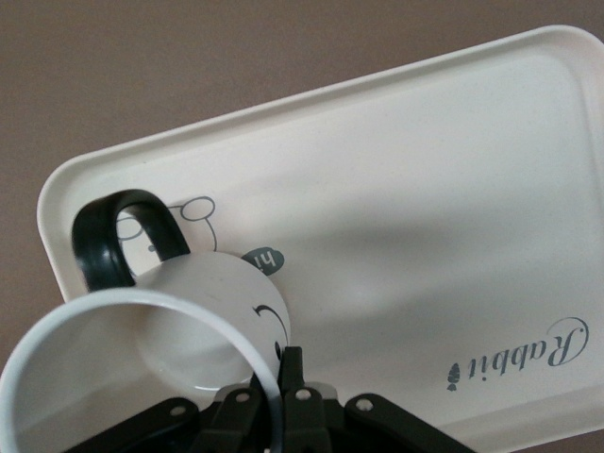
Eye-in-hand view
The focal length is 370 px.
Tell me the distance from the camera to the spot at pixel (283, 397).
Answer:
The camera sees the spot at pixel (283, 397) at a depth of 4.9 in.
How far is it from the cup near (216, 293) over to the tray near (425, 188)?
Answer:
distance from the cup near (216, 293) to the tray near (425, 188) is roughly 5.0 in
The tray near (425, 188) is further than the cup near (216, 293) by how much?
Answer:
How much farther the tray near (425, 188) is than the cup near (216, 293) from the camera: 2.7 in.
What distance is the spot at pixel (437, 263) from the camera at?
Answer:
The camera sees the spot at pixel (437, 263) at a depth of 8.1 in.
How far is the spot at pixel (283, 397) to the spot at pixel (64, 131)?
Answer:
The distance separating the spot at pixel (283, 397) and the spot at pixel (64, 131) is roughly 7.1 in.
